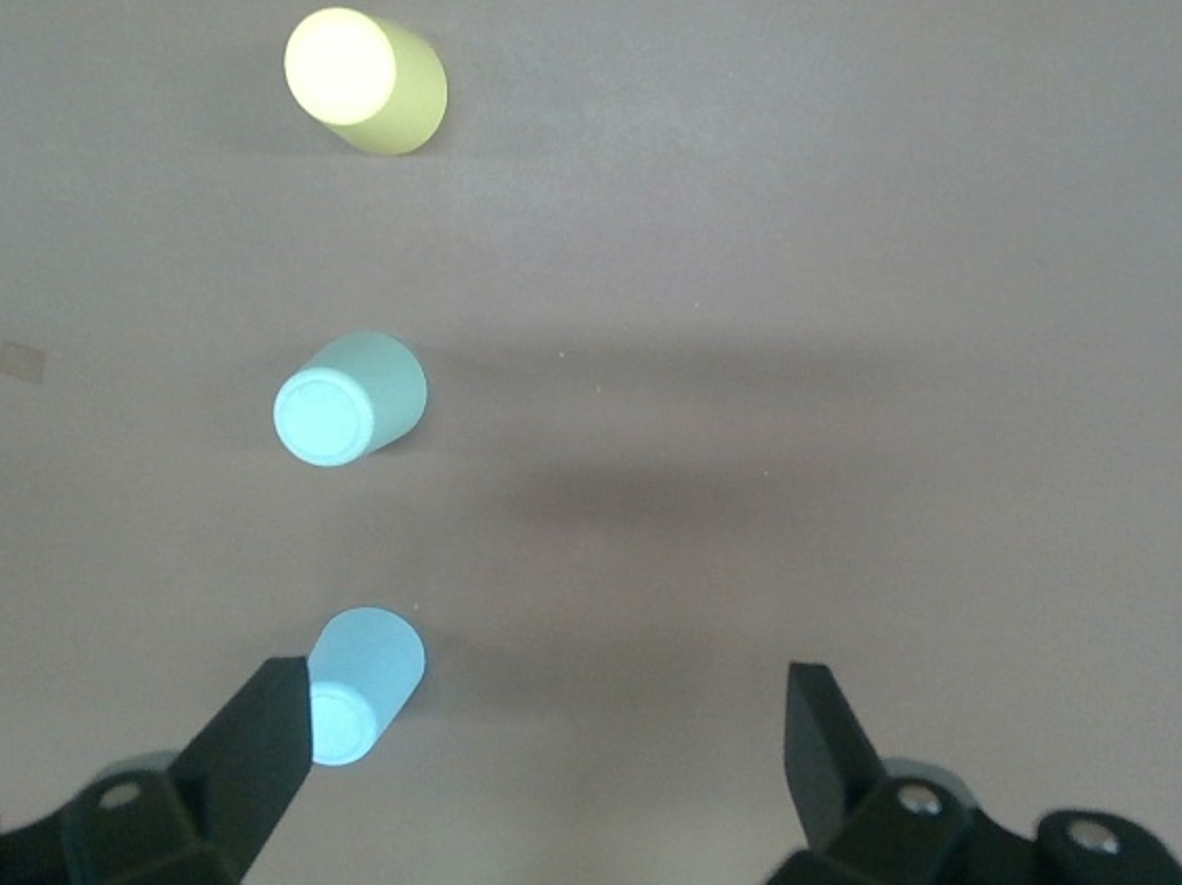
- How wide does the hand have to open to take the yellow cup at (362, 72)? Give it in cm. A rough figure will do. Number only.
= 6
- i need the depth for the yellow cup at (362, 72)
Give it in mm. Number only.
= 406
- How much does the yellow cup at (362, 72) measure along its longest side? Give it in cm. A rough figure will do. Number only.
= 10
